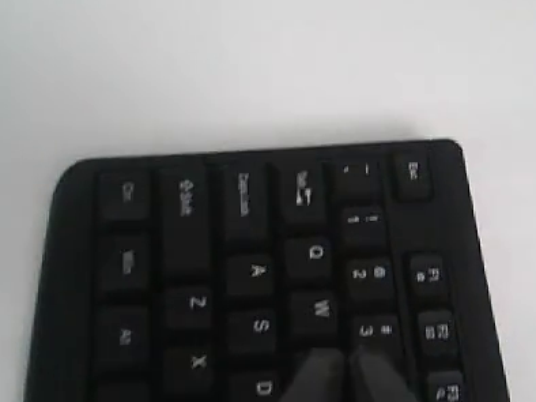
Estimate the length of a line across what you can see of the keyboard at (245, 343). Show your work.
True span ≈ 14.4 cm
Edge pixels: (25, 385), (488, 297)
Span in the image = √((488 - 25)² + (385 - 297)²) = 471 px
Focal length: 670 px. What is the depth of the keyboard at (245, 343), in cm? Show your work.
Distance from the camera = focal length × true span / span in the image = 670 × 14.4 / 471 = 20.5 cm
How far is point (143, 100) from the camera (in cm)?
25.3
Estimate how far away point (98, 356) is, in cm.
20.0
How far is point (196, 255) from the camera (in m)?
0.212
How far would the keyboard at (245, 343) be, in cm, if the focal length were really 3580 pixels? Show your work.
Distance from the camera = focal length × true span / span in the image = 3580 × 14.4 / 471 = 109.5 cm
